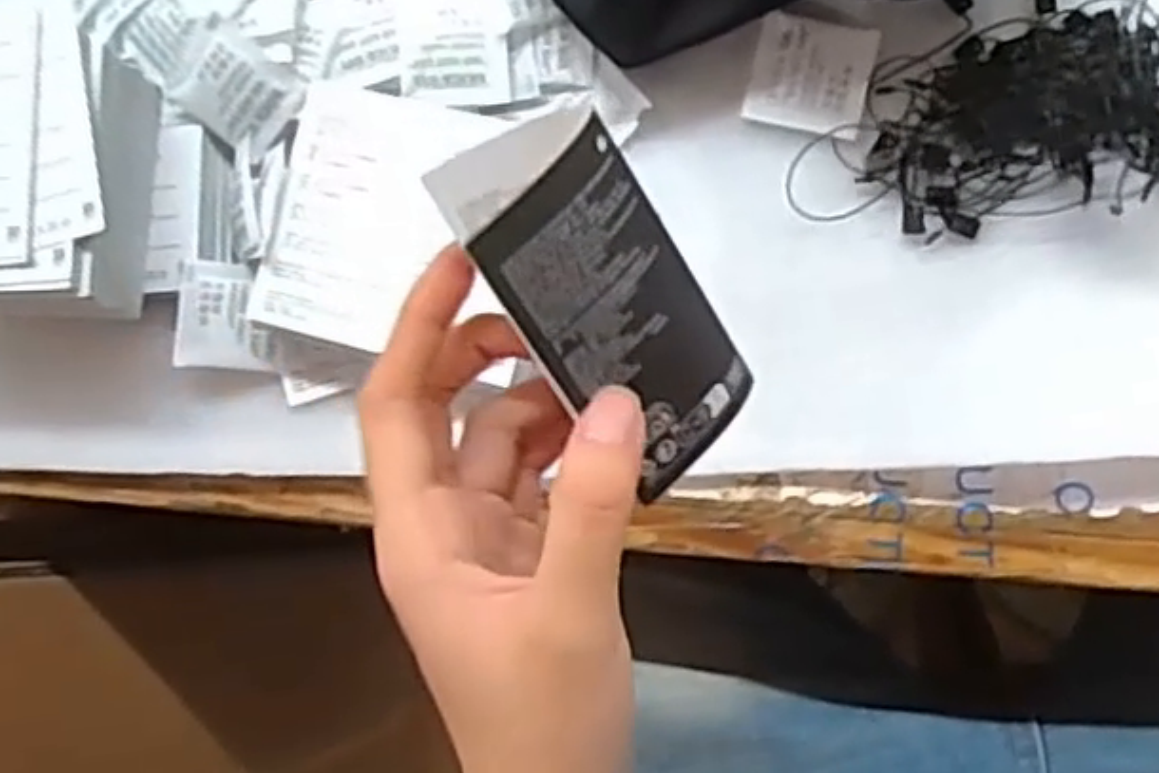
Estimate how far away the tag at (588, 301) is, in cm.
27.5
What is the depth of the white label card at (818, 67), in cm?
40.9
